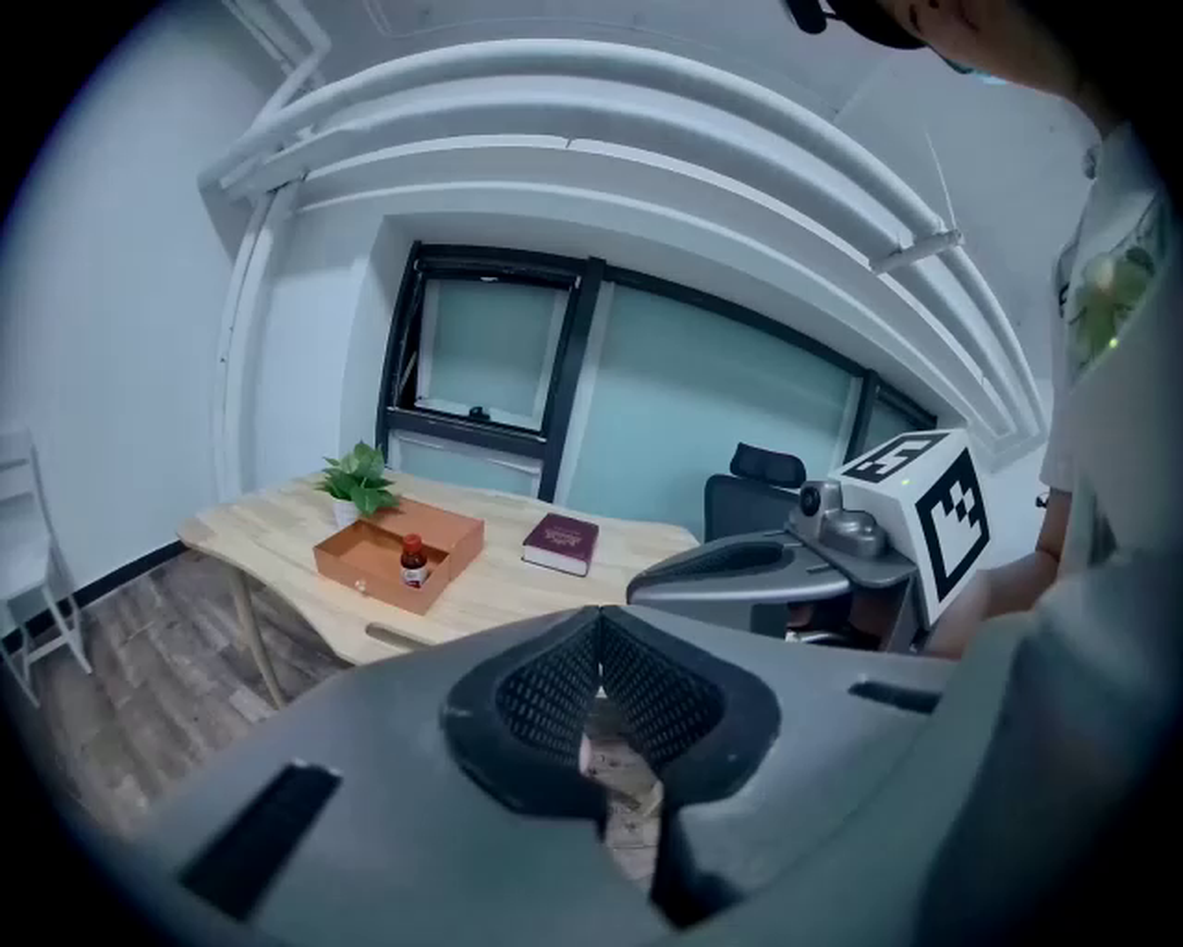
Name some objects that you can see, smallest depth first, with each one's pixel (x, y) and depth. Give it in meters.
- brown bottle: [414, 561]; 0.417 m
- orange box: [365, 555]; 0.472 m
- green potted plant: [355, 481]; 0.499 m
- dark red book: [559, 542]; 0.668 m
- black office chair: [758, 492]; 1.074 m

